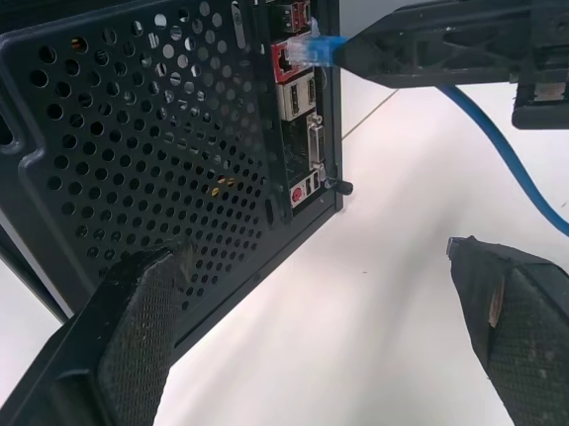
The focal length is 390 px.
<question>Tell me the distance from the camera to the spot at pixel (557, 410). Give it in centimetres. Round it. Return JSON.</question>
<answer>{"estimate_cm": 6}</answer>
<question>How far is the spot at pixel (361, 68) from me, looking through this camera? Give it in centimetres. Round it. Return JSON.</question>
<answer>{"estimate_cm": 16}</answer>
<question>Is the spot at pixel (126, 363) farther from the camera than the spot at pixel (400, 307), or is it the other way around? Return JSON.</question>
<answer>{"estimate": "spot at pixel (400, 307)"}</answer>
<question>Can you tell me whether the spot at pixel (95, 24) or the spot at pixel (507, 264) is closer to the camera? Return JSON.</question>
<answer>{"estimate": "spot at pixel (507, 264)"}</answer>
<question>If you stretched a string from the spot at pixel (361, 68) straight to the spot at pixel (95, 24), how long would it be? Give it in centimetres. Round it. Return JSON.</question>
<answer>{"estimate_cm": 10}</answer>
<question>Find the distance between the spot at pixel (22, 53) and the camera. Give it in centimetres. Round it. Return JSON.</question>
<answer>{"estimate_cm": 11}</answer>
